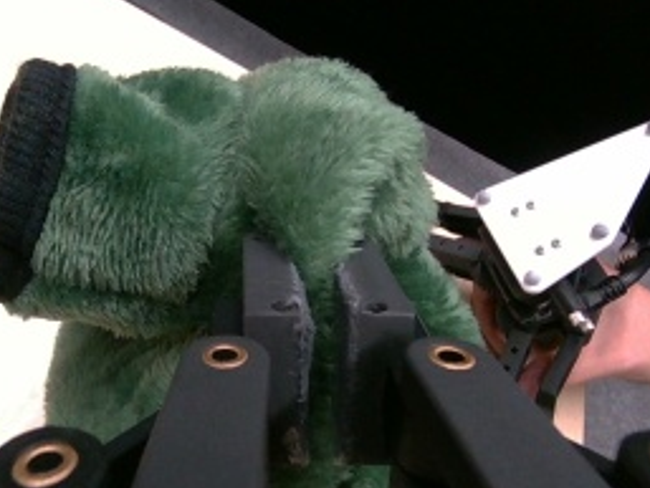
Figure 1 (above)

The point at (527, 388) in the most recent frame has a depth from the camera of 11.5 inches.
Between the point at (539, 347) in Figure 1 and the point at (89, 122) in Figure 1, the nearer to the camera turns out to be the point at (89, 122) in Figure 1.
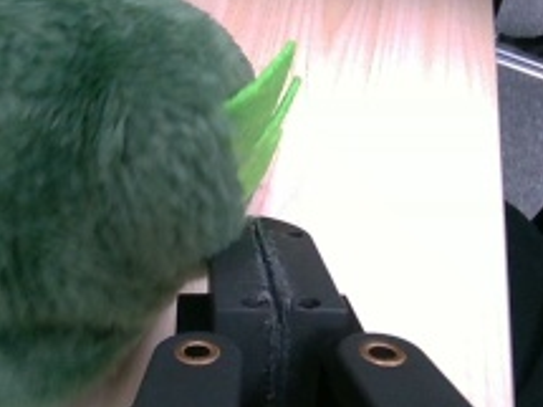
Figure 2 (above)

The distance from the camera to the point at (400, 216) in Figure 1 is 4.4 inches.
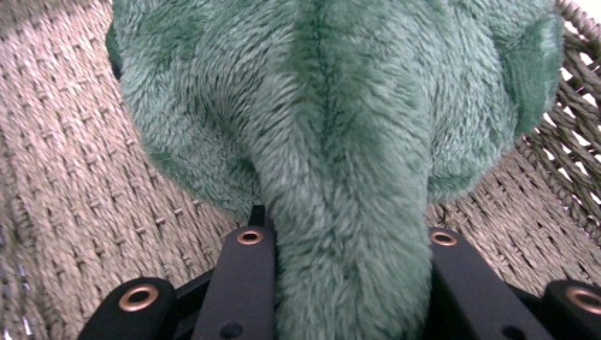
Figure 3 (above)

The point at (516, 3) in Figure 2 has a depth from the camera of 55.7 inches.
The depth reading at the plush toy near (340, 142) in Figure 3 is 2.7 inches.
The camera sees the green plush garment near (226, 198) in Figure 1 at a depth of 4.2 inches.
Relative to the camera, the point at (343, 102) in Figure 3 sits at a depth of 2.8 inches.
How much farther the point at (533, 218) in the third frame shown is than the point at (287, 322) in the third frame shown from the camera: 3.8 inches.
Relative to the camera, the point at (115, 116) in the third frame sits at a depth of 7.1 inches.
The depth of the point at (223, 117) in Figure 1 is 4.4 inches.
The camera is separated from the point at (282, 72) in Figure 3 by 2.9 inches.
